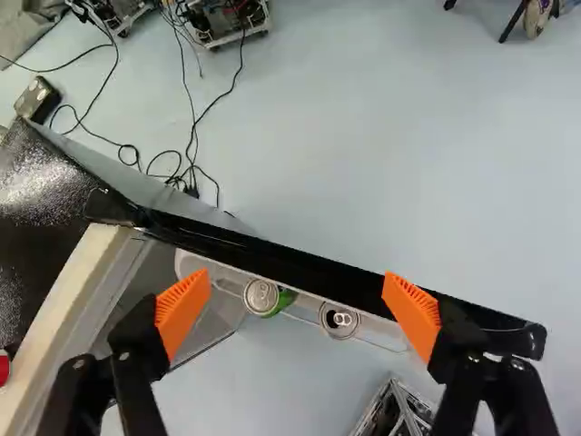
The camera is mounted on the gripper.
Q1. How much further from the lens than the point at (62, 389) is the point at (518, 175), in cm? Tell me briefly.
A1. by 83.8 centimetres

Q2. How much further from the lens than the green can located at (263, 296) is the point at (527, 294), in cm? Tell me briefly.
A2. by 53.9 centimetres

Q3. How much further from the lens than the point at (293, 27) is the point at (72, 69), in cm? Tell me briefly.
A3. by 39.3 centimetres

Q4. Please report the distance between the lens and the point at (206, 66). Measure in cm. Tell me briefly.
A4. Close to 141.0 centimetres.

